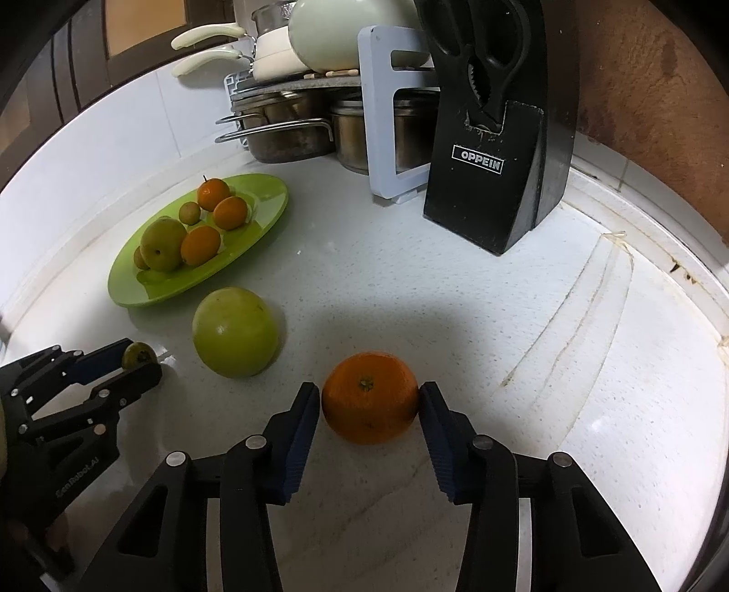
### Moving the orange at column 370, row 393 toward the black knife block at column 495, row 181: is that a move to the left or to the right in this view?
Right

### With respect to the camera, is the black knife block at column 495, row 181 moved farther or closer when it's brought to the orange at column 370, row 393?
Closer

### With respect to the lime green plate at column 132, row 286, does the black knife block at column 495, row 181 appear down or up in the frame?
Up

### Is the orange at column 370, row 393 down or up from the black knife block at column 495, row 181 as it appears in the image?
Down

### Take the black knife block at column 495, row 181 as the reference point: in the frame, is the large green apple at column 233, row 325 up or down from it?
Down

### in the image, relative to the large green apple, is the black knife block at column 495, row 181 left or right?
Right

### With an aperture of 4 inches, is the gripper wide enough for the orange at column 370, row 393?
Yes

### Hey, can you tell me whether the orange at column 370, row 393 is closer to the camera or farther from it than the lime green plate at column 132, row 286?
Closer

